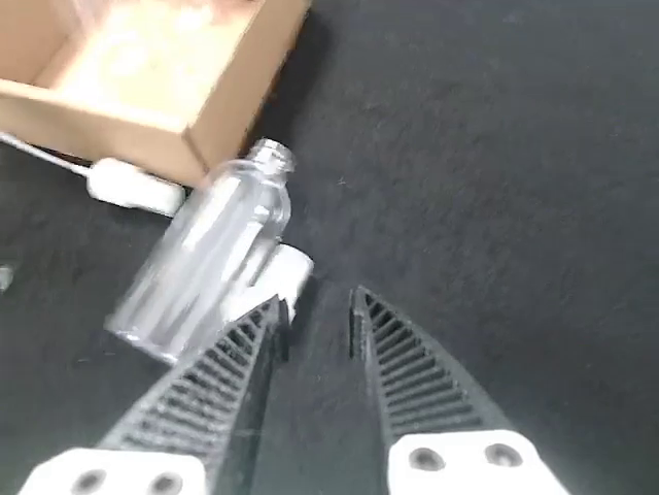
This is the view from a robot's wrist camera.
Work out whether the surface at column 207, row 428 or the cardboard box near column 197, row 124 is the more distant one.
the cardboard box near column 197, row 124

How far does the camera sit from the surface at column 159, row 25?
10.7 inches

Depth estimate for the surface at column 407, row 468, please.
2.9 inches

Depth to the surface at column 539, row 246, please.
8.0 inches

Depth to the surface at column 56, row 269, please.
8.8 inches

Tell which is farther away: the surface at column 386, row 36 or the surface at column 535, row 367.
the surface at column 386, row 36

